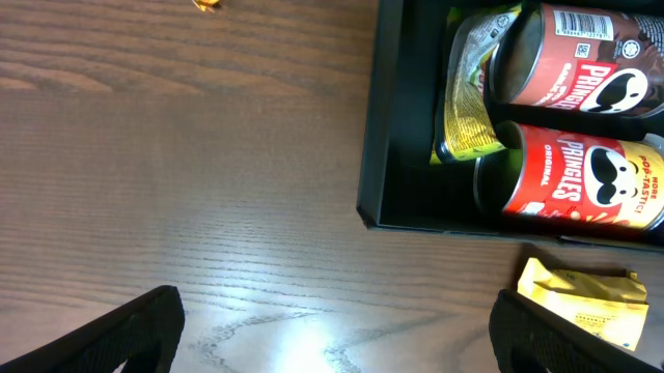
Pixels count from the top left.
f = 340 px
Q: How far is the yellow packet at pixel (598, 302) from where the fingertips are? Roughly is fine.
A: 26cm
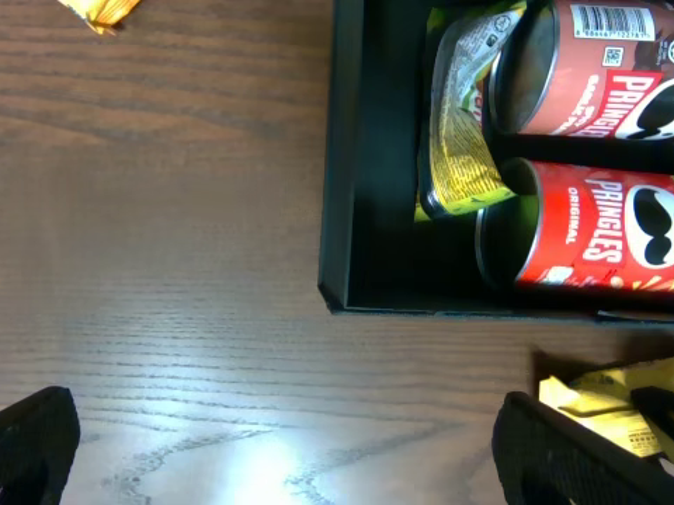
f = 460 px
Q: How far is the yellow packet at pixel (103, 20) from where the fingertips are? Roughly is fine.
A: 25cm
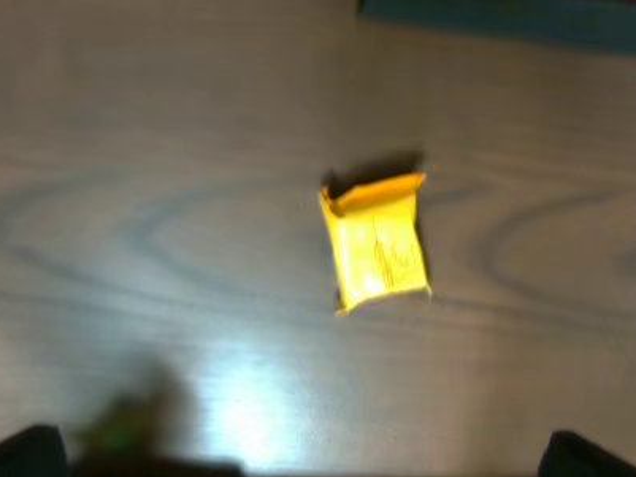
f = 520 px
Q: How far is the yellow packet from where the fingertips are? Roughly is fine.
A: 21cm
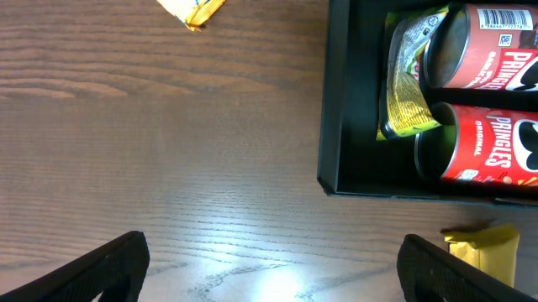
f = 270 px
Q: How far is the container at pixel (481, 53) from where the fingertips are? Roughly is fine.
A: 22cm
